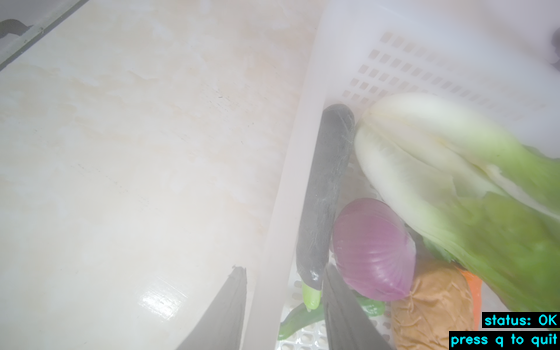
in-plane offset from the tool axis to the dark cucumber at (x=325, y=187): Right by 3.7cm, then up by 0.1cm
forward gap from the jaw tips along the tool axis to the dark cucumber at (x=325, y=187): 7.4cm
